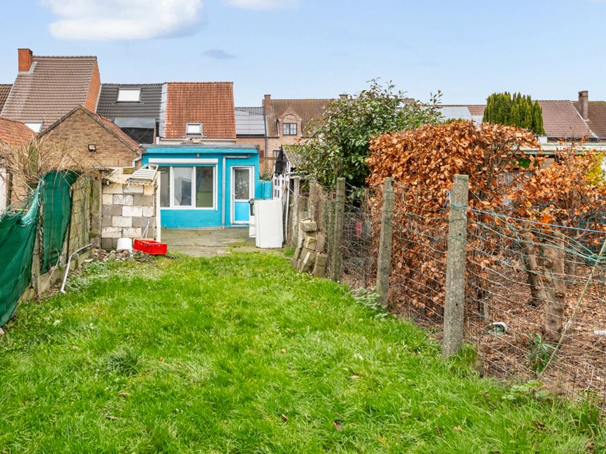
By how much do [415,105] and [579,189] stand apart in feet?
20.9

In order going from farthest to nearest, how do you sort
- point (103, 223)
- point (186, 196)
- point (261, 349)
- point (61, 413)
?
1. point (186, 196)
2. point (103, 223)
3. point (261, 349)
4. point (61, 413)

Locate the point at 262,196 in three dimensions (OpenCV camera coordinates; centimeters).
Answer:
(-170, -124, 2600)

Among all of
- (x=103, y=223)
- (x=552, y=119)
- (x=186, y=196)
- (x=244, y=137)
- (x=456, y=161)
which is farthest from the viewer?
(x=552, y=119)

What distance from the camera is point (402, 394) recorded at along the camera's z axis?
16.7ft

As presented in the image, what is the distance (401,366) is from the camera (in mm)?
5820

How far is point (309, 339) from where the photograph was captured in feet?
21.5

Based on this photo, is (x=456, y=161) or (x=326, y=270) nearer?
(x=456, y=161)

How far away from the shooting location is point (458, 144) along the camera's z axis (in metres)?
7.60

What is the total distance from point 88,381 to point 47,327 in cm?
193

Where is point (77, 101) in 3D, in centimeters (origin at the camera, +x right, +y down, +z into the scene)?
(-1337, -742, 3620)

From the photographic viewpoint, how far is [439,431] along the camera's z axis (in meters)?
4.49

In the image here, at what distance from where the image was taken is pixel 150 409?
4.66 metres

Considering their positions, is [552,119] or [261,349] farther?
[552,119]

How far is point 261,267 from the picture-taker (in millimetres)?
12416

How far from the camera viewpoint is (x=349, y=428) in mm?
4506

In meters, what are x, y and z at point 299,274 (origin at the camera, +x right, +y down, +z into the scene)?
(-0.10, 0.80, 11.22)

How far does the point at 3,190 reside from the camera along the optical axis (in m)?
18.5

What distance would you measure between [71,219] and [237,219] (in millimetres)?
13074

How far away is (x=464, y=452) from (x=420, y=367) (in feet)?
5.69

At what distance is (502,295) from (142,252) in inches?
333

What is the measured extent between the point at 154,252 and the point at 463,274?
29.6 feet

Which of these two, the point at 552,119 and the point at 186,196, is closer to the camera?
the point at 186,196
